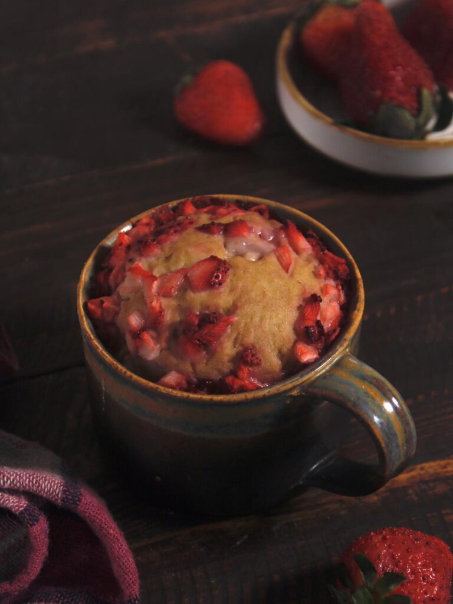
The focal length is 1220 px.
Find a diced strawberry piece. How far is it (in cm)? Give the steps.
Pixel: (202, 332)
Endpoints: (181, 348), (234, 317)
Span in the image = √((234 - 181)² + (348 - 317)²) = 61 px
True span ≈ 1.9 cm
Distance from the camera = focal length · true span / span in the image = 1220 · 1.9 / 61 = 38.0 cm
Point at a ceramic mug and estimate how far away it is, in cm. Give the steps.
Pixel: (249, 422)
Endpoints: (92, 407), (413, 424)
Span in the image = √((413 - 92)² + (424 - 407)²) = 321 px
True span ≈ 9.7 cm
Distance from the camera = focal length · true span / span in the image = 1220 · 9.7 / 321 = 36.9 cm
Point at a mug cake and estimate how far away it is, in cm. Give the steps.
Pixel: (219, 296)
Endpoints: (86, 303), (347, 296)
Span in the image = √((347 - 86)² + (303 - 296)²) = 261 px
True span ≈ 8.0 cm
Distance from the camera = focal length · true span / span in the image = 1220 · 8.0 / 261 = 37.4 cm
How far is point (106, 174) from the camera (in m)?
0.537
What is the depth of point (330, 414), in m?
0.379
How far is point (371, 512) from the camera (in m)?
0.400
